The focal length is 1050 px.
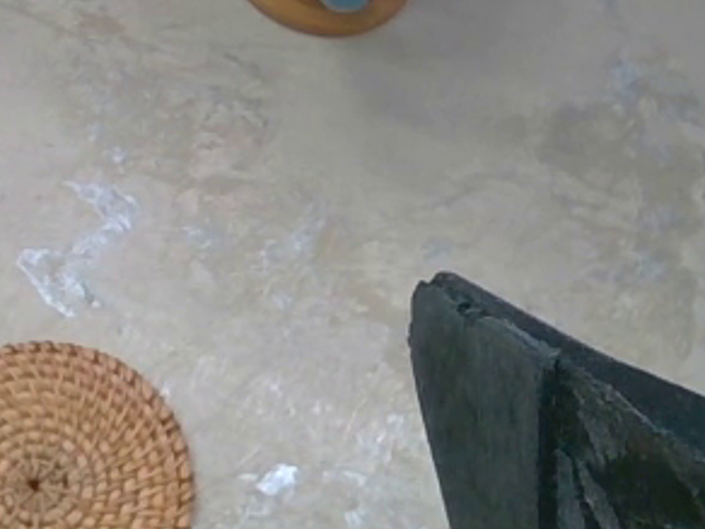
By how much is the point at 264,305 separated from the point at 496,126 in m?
0.142

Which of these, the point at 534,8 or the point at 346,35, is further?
the point at 534,8

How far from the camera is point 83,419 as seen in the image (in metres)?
0.370

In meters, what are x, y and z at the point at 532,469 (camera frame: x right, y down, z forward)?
(0.017, 0.021, 0.116)

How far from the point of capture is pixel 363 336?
16.65 inches

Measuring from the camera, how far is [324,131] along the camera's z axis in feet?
1.502

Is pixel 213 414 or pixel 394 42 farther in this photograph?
pixel 394 42

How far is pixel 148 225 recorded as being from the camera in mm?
414

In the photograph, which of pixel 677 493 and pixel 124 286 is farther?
pixel 124 286

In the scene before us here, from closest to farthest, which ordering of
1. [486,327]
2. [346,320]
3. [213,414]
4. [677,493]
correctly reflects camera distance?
[677,493]
[486,327]
[213,414]
[346,320]

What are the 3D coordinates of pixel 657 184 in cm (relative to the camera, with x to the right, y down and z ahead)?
(12.9, -3.6, 49.6)

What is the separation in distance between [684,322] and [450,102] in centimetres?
13.1

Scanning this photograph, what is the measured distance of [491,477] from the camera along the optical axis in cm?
12.8

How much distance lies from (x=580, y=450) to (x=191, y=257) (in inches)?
12.65

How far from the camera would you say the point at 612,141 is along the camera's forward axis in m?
0.500

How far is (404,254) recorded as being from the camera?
1.457 feet

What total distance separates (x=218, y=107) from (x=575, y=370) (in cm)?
35.5

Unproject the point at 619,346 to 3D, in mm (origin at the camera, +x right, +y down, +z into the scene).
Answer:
(102, 32, 455)

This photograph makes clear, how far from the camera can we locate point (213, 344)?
402 millimetres

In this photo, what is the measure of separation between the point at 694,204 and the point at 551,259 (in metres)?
0.077

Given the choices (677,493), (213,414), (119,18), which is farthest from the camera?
(119,18)

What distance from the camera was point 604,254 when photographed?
472mm
